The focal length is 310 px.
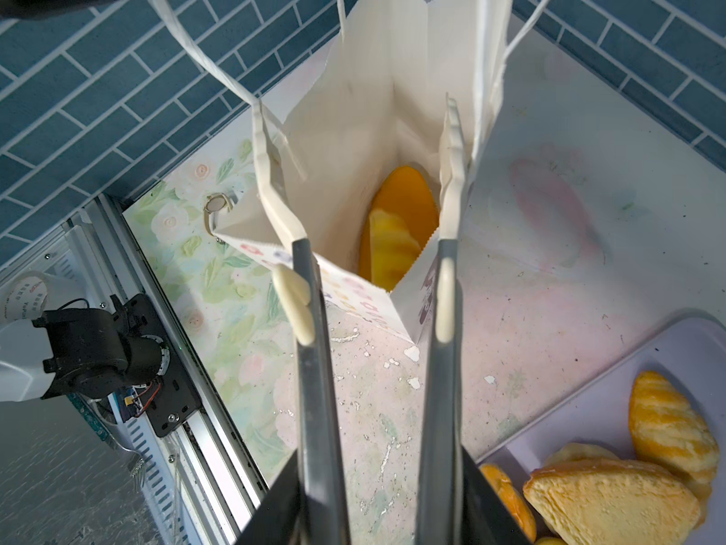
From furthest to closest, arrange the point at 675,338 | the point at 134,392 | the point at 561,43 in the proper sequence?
the point at 561,43, the point at 134,392, the point at 675,338

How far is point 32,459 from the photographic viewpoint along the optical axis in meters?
0.46

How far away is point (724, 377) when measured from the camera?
33.3 centimetres

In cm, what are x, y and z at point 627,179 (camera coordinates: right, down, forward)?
(36.7, -12.0, 41.6)

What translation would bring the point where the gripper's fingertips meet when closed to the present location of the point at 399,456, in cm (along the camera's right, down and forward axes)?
(4.4, 16.3, 28.5)

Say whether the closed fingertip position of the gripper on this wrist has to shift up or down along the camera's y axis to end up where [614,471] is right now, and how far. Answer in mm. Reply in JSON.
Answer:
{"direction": "down", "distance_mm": 125}

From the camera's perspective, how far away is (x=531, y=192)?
1.427ft

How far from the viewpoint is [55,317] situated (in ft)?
1.08

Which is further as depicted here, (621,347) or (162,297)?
(162,297)

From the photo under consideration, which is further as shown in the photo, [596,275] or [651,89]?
[651,89]

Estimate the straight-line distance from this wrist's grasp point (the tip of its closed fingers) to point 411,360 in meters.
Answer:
0.32

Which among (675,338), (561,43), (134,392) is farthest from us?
(561,43)

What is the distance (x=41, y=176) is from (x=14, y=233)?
11.7 cm

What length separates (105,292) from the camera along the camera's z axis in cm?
51.9

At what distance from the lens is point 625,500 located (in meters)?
0.27

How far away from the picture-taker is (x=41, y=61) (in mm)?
423

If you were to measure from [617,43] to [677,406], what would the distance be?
46.1 cm

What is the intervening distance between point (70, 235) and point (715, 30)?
3.165ft

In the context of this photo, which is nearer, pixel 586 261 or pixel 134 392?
pixel 586 261

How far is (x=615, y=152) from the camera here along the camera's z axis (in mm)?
429

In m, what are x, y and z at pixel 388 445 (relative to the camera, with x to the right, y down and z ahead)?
(0.033, 0.207, 0.382)

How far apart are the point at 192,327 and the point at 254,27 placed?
18.83 inches

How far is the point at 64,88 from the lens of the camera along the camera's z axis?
1.488ft

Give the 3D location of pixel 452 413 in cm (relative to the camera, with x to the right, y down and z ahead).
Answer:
(2.0, 3.0, 6.8)

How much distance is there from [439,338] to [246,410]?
0.43 metres

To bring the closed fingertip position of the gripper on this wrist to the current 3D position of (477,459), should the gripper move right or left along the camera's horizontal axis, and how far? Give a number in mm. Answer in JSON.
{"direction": "right", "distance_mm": 136}

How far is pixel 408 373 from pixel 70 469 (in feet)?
1.66
